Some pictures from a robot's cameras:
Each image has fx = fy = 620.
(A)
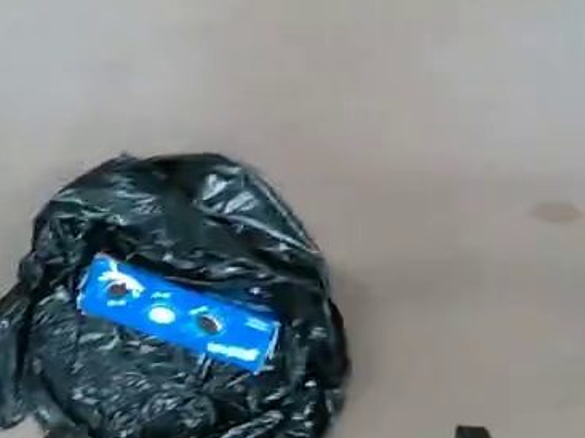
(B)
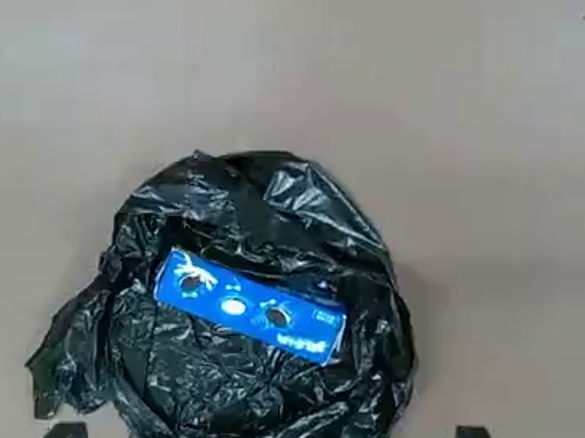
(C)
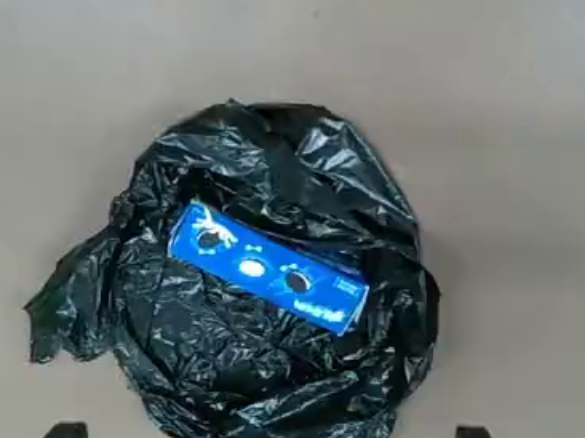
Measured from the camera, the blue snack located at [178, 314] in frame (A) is 560 mm away.
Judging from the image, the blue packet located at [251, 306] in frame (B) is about 179 mm long.
